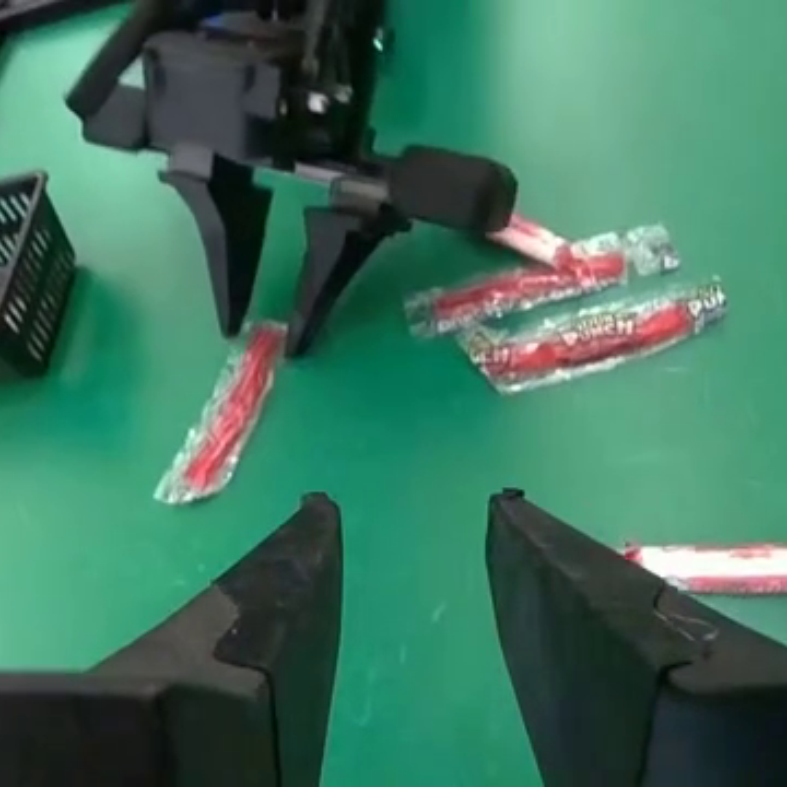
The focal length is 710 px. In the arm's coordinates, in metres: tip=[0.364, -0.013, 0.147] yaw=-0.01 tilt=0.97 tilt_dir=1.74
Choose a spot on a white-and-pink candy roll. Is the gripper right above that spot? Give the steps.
White-and-pink candy roll: pixel (755, 569)
Where the gripper would land: (505, 709)
Offset right in the picture ≈ 0.083 m
Offset up in the picture ≈ 0.034 m
Picture right, in the arm's axes = (cos(yaw), sin(yaw)) = (cos(-0.01), sin(-0.01)) = (1.000, -0.010)
Picture up, in the arm's axes = (-sin(yaw), cos(yaw)) = (0.010, 1.000)
Move = offset right · picture right + offset up · picture up = 0.083 · (1.000, -0.010) + 0.034 · (0.010, 1.000) = (0.083, 0.033) m
Target = tip + move = (0.364, -0.013) + (0.083, 0.033) = (0.447, 0.020) m
Length of the move = √(0.083² + 0.033²) = 0.089 m
Lined up (within 0.02 m)? 0.089 ≥ 0.02, so no
